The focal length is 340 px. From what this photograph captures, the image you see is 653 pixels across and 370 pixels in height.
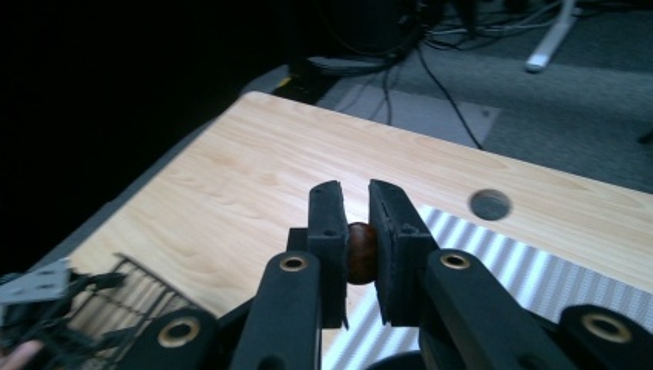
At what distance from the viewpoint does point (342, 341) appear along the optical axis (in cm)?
36.7

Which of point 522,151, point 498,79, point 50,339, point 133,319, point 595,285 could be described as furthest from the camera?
point 498,79

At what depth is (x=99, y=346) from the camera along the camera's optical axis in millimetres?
394

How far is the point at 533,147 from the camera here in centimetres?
124.6

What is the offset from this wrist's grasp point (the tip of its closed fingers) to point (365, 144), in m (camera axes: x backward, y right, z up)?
(-0.435, 0.057, 0.077)

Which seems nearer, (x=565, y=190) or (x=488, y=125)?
(x=565, y=190)

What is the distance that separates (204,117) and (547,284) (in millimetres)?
1627

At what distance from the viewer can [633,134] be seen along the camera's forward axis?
3.849 feet

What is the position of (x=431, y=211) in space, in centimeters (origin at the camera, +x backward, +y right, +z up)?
(-43.8, 14.0, -3.4)

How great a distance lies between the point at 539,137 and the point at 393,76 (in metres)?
0.760

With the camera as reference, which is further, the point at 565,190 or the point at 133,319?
the point at 133,319

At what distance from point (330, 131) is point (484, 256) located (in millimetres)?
321

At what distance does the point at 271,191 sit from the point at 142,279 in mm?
236

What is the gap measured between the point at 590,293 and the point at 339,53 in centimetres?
183.8

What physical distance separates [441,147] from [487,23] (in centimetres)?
168.7

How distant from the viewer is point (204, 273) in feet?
1.544

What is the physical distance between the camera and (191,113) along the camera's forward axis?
161.2 centimetres

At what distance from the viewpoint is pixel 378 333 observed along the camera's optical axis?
1.185 feet

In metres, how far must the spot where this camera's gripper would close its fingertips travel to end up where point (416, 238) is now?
0.038

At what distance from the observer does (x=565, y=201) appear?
39.9cm

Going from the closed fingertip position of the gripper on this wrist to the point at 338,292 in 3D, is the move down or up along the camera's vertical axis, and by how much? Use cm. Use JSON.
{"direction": "down", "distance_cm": 1.7}

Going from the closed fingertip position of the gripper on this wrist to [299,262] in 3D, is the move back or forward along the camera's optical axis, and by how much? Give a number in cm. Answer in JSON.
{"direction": "back", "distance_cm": 4.1}

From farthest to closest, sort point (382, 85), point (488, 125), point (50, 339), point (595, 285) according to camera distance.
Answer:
point (382, 85) > point (488, 125) > point (50, 339) > point (595, 285)

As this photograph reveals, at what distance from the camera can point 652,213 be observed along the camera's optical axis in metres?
0.367

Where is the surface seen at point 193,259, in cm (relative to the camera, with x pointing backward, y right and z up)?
(-49.1, -19.4, -10.9)

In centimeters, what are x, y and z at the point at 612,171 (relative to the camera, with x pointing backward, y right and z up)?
(-111.1, 96.2, 4.7)

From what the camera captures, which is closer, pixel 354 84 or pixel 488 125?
pixel 488 125
